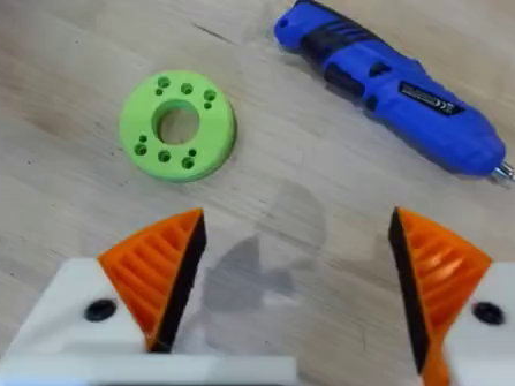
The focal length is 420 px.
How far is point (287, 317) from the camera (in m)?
0.329
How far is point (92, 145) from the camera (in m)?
0.347
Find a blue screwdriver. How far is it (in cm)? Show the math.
Location: (381, 78)
Endpoints: (383, 123), (423, 69)
Size in pixels = √((423 − 383)² + (123 − 69)²) = 67 px
Real size ≈ 5.0 cm
Depth = focal length × real size / size in pixels = 420 × 5.0 / 67 = 31.3 cm
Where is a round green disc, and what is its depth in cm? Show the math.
Location: (183, 161)
Endpoints: (120, 126), (234, 126)
Size in pixels = 234 − 120 = 114 px
Real size ≈ 8.9 cm
Depth = focal length × real size / size in pixels = 420 × 8.9 / 114 = 32.8 cm
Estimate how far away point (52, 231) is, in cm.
33.6
